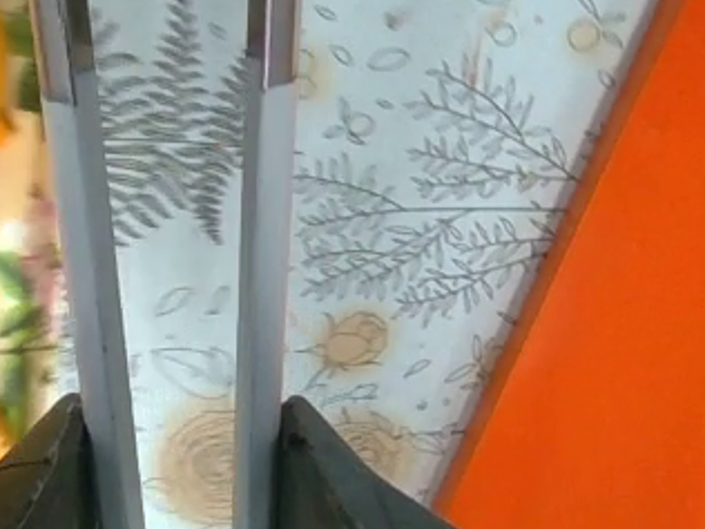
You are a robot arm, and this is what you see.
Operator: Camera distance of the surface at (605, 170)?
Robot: ~28.4 cm
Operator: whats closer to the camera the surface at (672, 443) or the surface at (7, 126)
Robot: The surface at (7, 126)
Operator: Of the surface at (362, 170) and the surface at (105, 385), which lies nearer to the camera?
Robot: The surface at (105, 385)
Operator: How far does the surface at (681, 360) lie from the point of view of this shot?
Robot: ~31.4 cm
